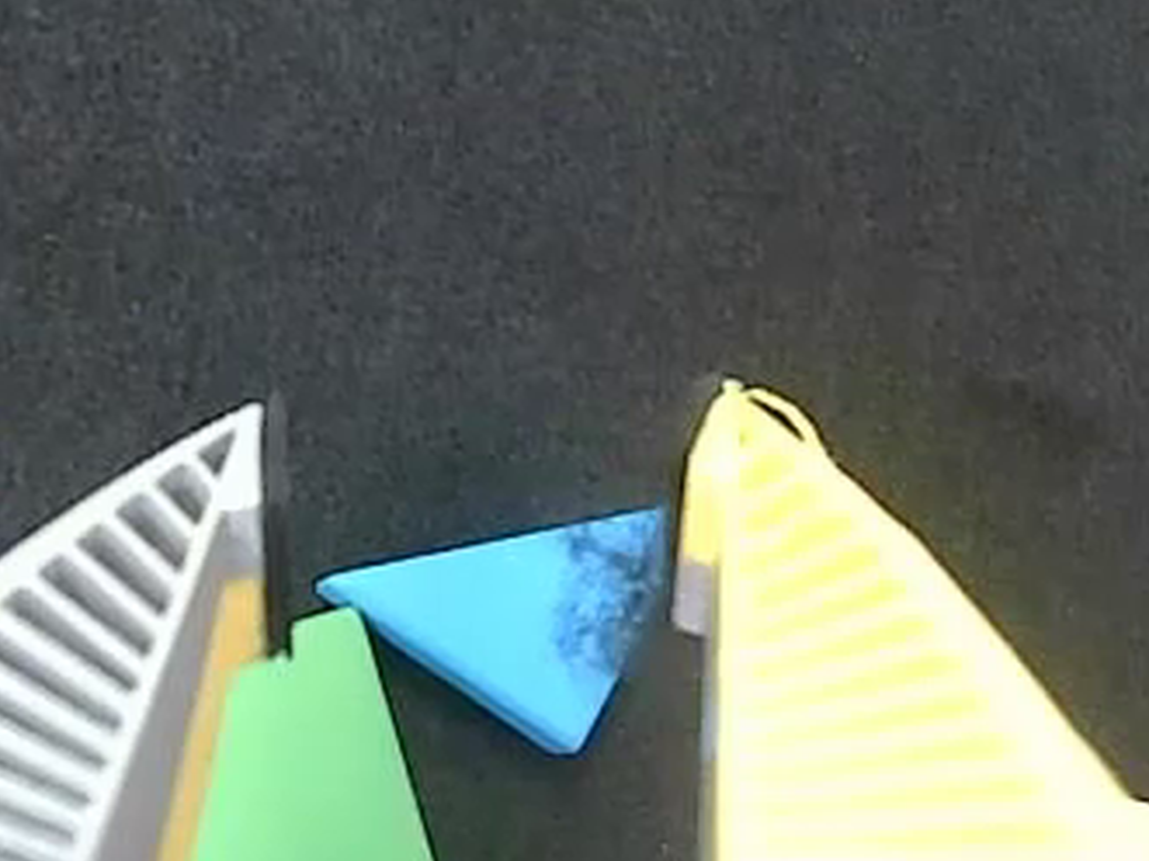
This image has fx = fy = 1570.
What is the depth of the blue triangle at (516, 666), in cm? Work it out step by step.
True span ≈ 2.3 cm
Endpoints: (490, 539), (533, 743)
Apparent span = √((533 − 490)² + (743 − 539)²) = 208 px
Distance = focal length × true span / apparent span = 1570 × 2.3 / 208 = 17.4 cm
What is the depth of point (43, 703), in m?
0.097
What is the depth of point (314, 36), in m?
0.207
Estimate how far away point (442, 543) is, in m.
0.188
